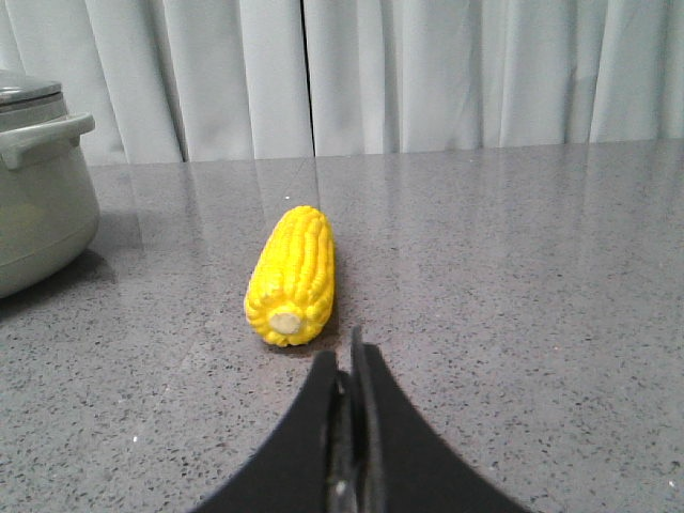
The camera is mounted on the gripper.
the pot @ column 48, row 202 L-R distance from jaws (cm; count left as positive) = +21.2
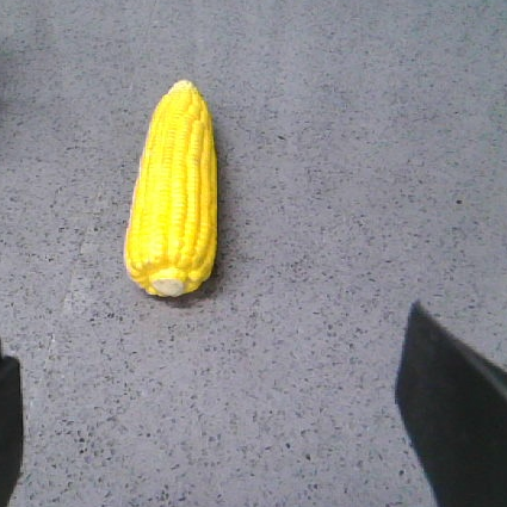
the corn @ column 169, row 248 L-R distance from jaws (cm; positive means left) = +1.7
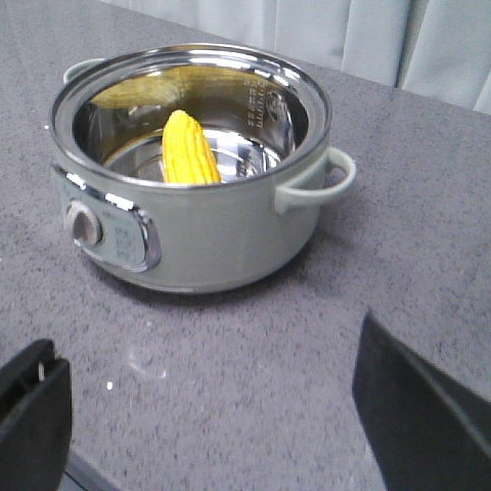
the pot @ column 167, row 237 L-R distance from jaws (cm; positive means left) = +2.9
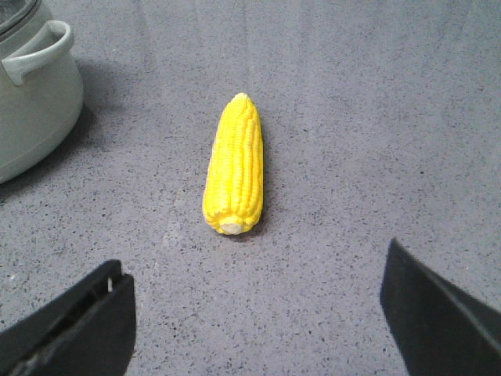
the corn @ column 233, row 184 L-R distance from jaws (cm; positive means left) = +1.7
